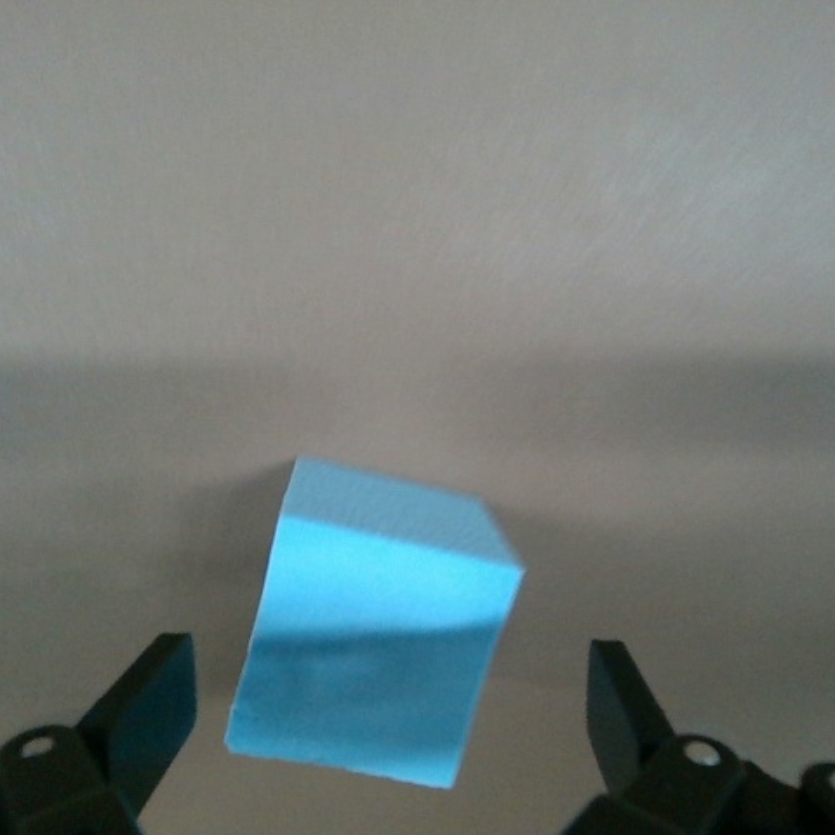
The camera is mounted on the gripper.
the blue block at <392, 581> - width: 55 mm
